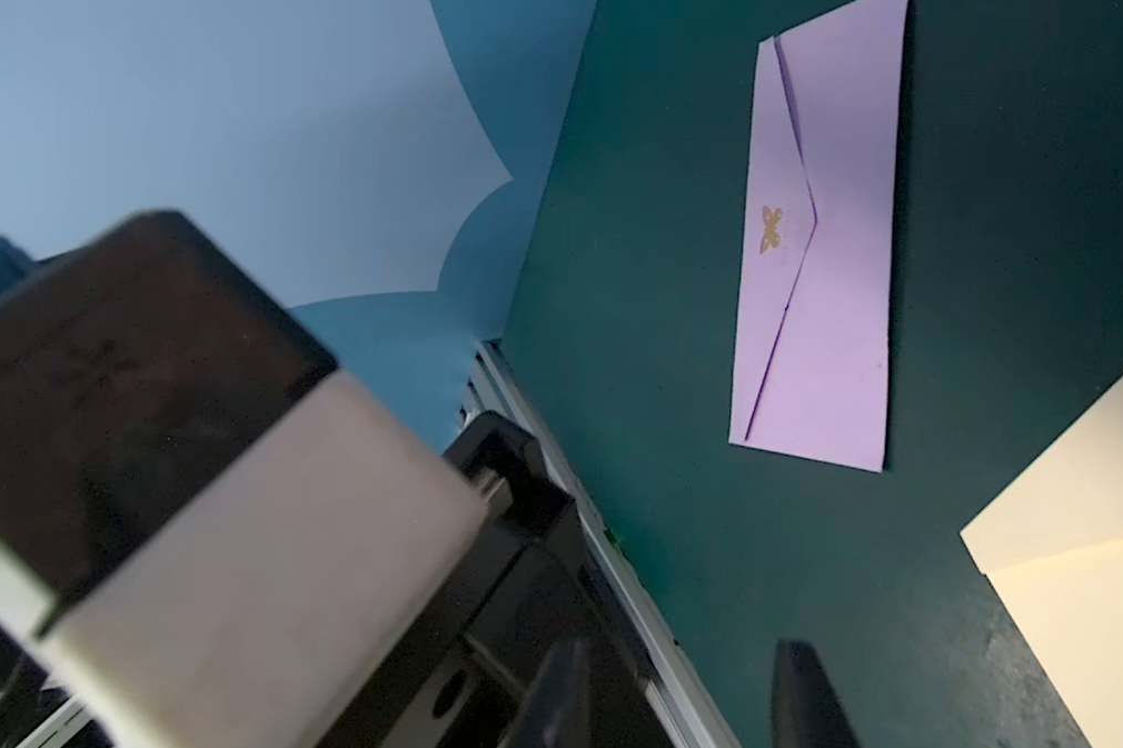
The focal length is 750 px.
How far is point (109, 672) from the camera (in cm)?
6.2
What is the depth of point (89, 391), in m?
0.069
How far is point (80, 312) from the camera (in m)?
0.071
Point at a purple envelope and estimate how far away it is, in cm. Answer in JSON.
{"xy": [816, 262], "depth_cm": 38.1}
